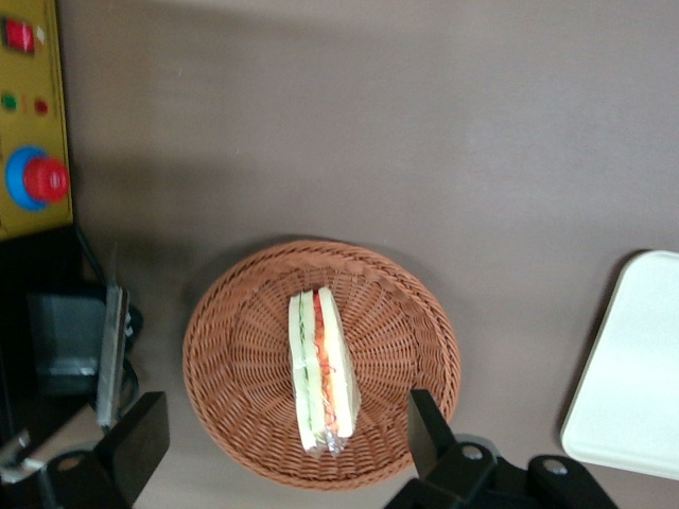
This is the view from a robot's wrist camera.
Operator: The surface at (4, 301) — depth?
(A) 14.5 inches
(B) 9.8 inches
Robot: A
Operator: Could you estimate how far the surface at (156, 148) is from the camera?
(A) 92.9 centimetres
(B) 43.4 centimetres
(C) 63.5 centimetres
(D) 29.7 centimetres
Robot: B
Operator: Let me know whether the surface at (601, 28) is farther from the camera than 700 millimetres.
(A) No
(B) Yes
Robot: A
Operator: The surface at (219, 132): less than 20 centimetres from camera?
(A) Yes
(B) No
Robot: B
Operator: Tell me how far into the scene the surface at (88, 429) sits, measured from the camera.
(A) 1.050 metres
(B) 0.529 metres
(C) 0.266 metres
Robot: B
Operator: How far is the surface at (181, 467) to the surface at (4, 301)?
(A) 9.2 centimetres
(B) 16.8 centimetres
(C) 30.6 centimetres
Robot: C
